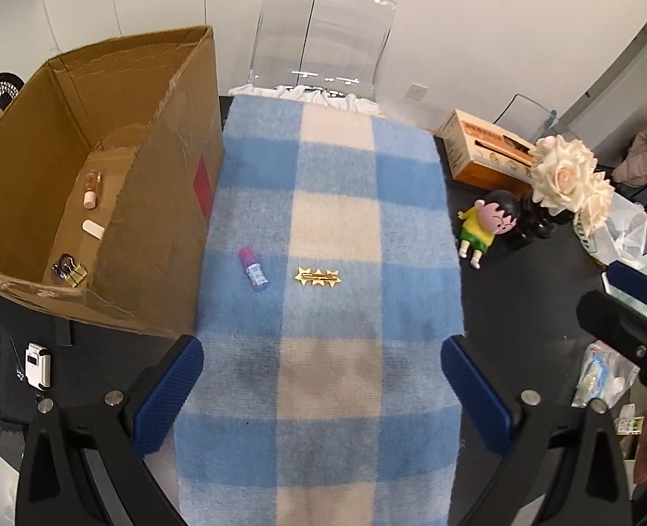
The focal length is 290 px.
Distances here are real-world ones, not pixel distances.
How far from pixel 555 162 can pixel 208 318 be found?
51.0cm

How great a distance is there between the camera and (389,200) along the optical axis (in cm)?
43.1

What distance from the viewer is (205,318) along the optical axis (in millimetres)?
324

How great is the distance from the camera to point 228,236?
363 mm

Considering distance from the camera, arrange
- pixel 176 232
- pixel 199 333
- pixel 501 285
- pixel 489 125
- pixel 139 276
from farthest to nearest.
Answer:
pixel 489 125 > pixel 501 285 > pixel 199 333 > pixel 176 232 > pixel 139 276

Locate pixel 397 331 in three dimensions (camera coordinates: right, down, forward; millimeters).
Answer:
(100, 93, 370)

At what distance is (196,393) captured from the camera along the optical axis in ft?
0.969

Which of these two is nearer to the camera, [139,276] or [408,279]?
[139,276]

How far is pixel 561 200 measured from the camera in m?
0.283

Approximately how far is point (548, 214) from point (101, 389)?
2.393 ft

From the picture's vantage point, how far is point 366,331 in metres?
0.362

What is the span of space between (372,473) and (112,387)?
36.2cm

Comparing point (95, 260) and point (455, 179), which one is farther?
point (455, 179)

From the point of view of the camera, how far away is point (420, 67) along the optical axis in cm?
101.0

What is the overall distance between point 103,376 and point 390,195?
0.503 meters

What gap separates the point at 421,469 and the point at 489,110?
1595 millimetres

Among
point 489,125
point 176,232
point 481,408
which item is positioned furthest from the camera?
point 489,125

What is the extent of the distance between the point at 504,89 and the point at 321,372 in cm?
152.2

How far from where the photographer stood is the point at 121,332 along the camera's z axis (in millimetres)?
297

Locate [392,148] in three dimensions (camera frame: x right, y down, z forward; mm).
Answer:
(125, -204, 471)

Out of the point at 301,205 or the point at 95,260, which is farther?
the point at 301,205

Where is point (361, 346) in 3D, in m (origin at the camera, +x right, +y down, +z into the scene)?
(0.049, 0.108, 0.354)

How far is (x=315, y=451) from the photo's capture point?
30.0 centimetres
